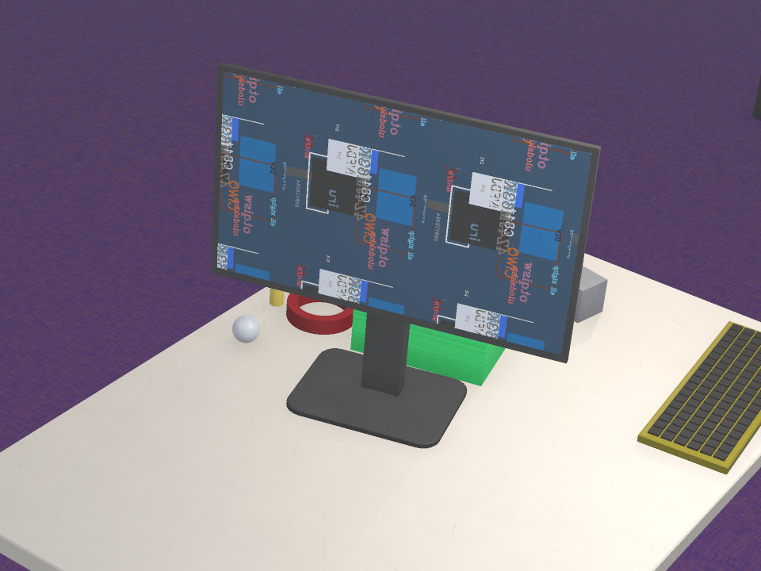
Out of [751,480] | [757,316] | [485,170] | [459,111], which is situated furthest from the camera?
[459,111]

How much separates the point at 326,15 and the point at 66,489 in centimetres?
362.9

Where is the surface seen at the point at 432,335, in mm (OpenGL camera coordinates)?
(73, -71, -2529)

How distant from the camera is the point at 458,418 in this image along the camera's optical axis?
246.6cm

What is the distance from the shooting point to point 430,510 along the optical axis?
7.505 ft

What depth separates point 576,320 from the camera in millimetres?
2702

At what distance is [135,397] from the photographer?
2.451 m

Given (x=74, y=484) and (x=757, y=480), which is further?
(x=757, y=480)

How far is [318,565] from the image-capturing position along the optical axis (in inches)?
85.76

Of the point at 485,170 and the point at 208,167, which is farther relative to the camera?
the point at 208,167

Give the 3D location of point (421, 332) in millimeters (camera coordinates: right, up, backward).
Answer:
(57, -66, -2533)

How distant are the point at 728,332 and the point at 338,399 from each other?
0.620 m

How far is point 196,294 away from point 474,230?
1.991 m

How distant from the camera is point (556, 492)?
2339 mm

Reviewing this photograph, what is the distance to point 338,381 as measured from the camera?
2503 mm

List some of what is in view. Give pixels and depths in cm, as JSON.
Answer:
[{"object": "ball", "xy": [246, 328], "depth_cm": 256.2}]

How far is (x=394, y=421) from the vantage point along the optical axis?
2.431 m

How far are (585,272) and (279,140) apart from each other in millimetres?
606
